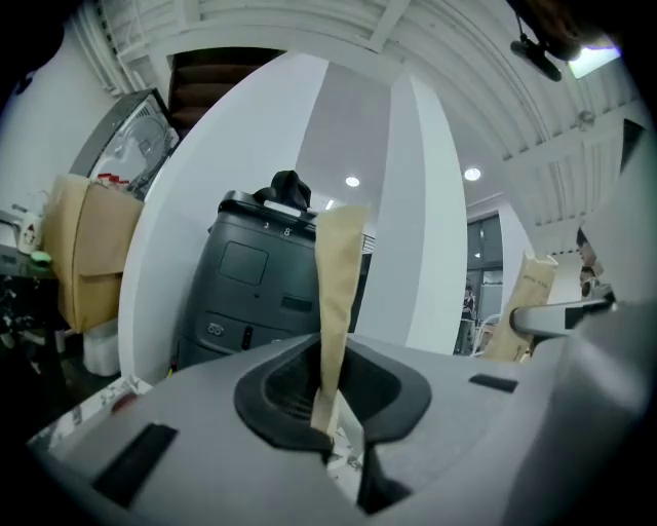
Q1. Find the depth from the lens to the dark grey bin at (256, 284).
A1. 50.0 cm.

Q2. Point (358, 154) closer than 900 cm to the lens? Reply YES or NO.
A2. YES.

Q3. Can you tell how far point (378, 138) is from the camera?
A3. 327.6 cm.

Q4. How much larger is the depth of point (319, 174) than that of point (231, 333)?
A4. 441.4 cm.

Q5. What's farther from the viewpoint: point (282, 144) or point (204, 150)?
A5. Point (282, 144).

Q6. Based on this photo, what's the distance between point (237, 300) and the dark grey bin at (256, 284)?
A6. 8.6 cm.

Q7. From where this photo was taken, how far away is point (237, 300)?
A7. 47.6 cm.

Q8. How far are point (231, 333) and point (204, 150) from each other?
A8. 70.7 cm.

